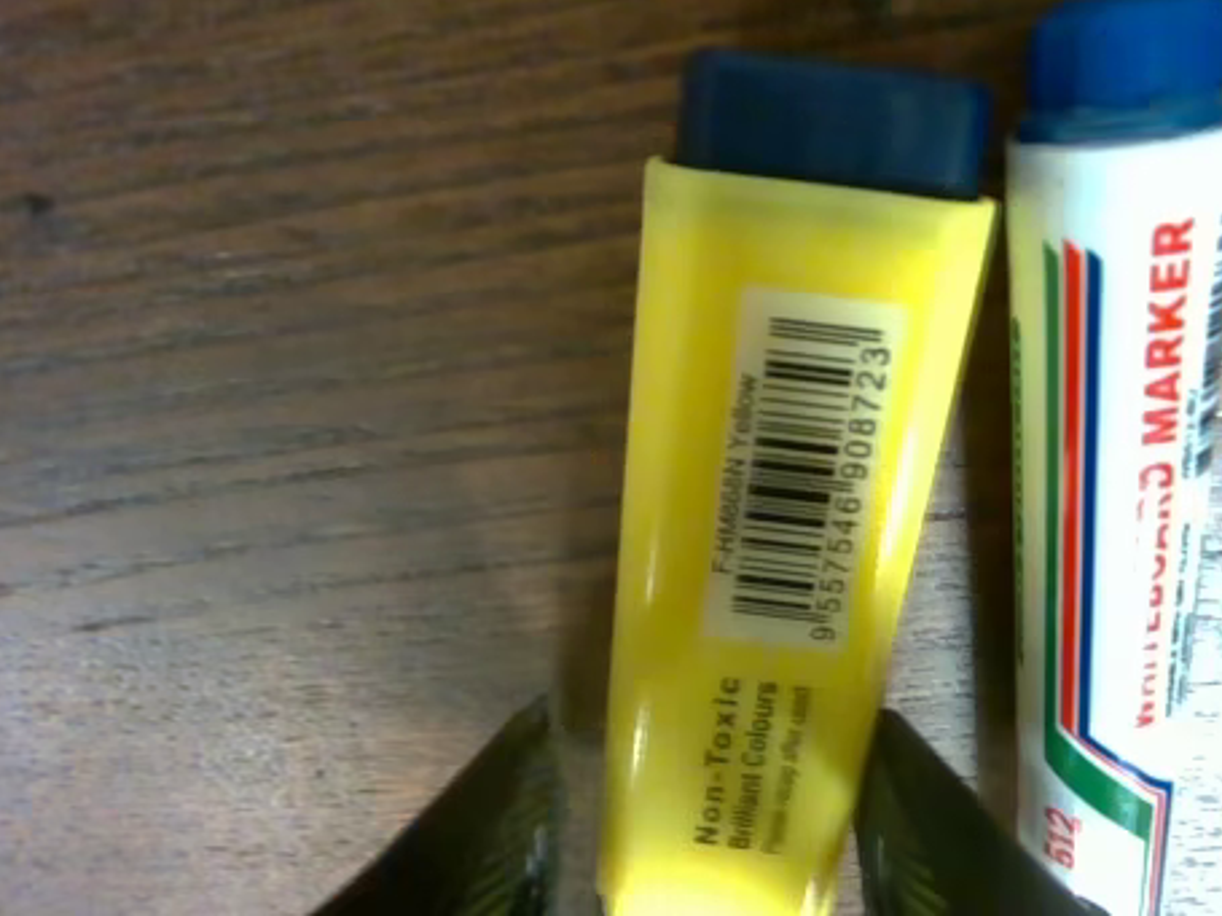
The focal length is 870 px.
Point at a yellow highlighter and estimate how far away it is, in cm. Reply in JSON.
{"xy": [817, 216], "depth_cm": 6.1}
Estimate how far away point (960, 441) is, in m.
0.083
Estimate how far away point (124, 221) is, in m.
0.080
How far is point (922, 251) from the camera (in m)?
0.061
